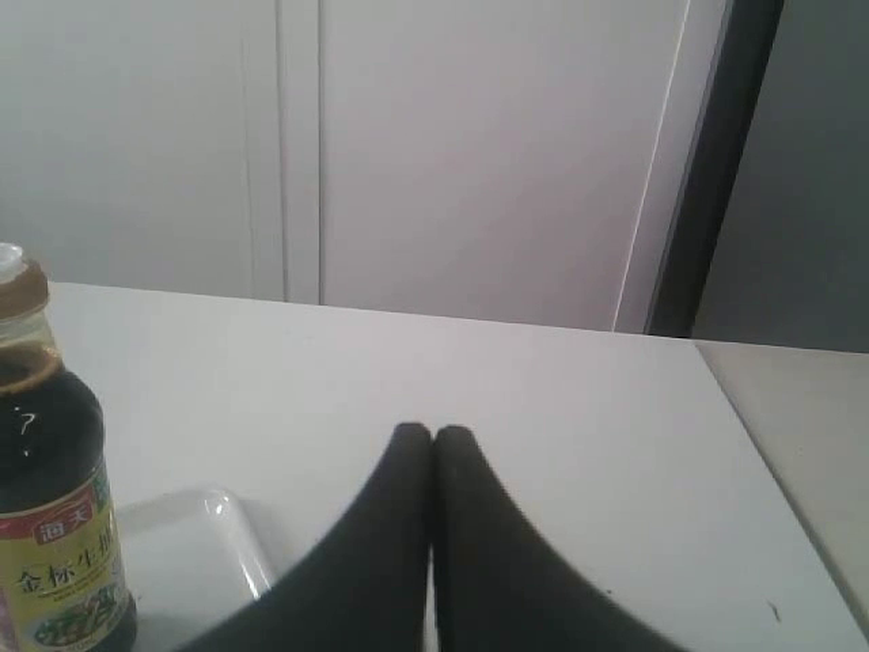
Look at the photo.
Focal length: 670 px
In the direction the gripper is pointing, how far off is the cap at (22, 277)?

15.6 centimetres

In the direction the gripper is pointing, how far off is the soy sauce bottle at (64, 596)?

14.4 centimetres

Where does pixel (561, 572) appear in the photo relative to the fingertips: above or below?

below

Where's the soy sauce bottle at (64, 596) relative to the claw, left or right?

left

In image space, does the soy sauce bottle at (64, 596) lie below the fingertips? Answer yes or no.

yes

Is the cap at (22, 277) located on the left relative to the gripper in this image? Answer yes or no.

yes

